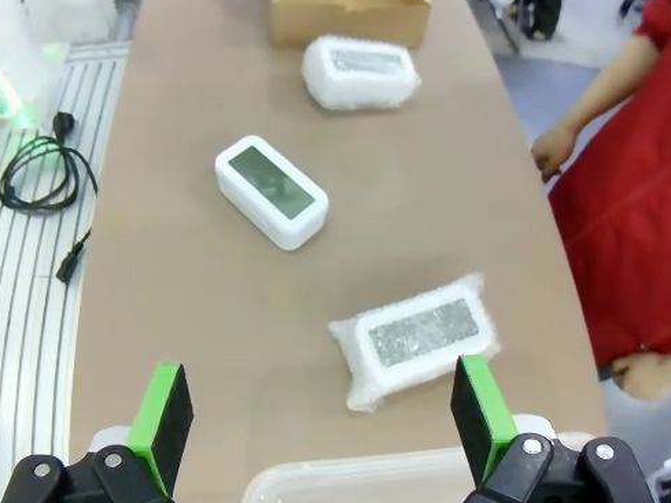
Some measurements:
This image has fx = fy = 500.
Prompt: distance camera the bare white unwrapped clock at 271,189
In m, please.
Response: Around 0.551 meters.

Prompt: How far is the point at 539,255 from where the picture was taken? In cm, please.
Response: Depth: 60.6 centimeters.

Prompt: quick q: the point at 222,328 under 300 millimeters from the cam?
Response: no

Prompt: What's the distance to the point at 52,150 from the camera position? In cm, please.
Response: Maybe 72.5 centimeters.

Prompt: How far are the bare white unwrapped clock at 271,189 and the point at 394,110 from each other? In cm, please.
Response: Roughly 25.0 centimeters.

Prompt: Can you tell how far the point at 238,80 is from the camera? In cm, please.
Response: 68.8 centimeters or so.

